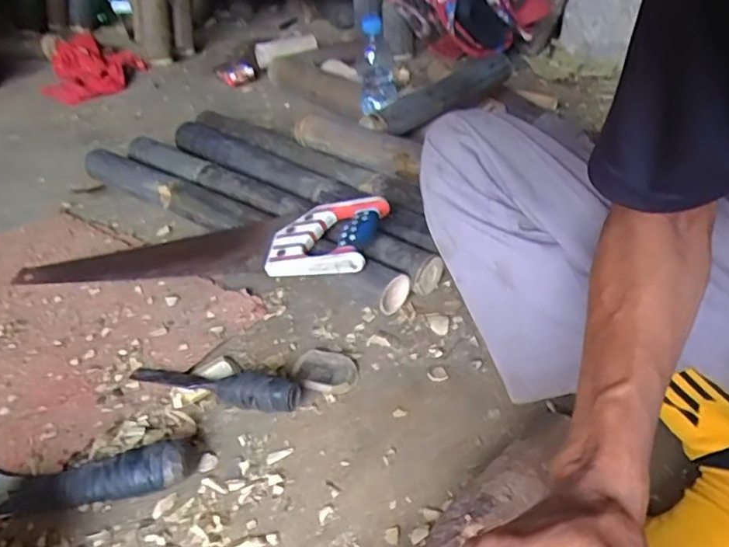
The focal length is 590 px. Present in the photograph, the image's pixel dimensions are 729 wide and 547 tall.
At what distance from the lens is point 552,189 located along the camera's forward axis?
458 millimetres

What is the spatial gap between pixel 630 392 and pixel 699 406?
7.27 inches

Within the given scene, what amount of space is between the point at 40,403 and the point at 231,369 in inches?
7.76

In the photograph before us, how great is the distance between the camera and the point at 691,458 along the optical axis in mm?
447

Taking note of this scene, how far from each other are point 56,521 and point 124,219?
520 millimetres

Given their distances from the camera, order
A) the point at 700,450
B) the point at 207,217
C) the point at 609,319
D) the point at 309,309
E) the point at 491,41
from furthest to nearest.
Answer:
the point at 491,41 > the point at 207,217 > the point at 309,309 > the point at 700,450 > the point at 609,319

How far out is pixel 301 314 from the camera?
738 mm

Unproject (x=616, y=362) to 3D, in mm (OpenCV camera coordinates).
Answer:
(139, 49, 316)

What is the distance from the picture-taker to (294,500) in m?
0.541

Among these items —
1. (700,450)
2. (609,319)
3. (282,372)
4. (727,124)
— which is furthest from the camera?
(282,372)

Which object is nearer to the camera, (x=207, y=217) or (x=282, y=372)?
(x=282, y=372)

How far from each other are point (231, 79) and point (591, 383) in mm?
1213

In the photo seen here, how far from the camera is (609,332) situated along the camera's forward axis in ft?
1.103

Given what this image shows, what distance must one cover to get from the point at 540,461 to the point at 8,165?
114.7 centimetres

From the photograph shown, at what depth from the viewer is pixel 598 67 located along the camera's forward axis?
3.896ft

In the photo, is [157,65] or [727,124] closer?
[727,124]

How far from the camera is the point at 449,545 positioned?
0.428 metres

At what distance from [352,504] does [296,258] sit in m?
0.303

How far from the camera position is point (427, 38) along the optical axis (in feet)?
4.249

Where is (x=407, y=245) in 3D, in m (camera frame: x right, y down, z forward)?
(0.055, -0.035, 0.752)

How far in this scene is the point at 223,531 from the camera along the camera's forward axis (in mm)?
523

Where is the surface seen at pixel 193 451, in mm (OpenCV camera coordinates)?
(-165, 172, 584)

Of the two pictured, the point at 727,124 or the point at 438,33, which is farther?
the point at 438,33
